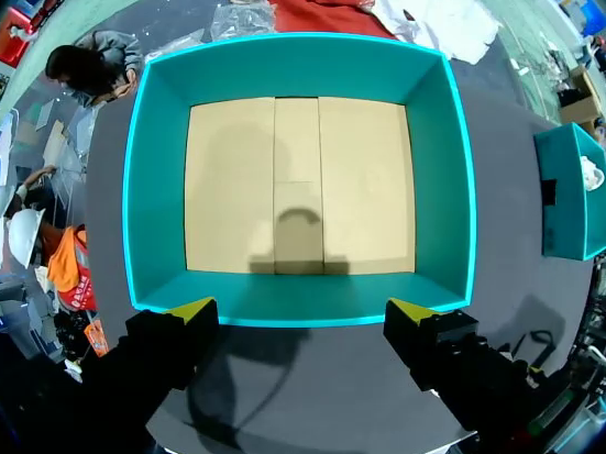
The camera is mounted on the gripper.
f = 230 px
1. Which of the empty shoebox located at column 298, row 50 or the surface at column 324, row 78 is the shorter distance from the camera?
I'd say the empty shoebox located at column 298, row 50.
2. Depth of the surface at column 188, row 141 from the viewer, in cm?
It's about 32.2 cm away.
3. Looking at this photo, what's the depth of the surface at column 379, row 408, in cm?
About 34.9 cm from the camera.
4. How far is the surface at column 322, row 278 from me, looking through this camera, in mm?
Roughly 309 mm.
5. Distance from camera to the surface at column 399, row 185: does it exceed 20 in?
no
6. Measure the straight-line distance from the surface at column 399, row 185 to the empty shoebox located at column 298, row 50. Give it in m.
It comes to 0.234 m.
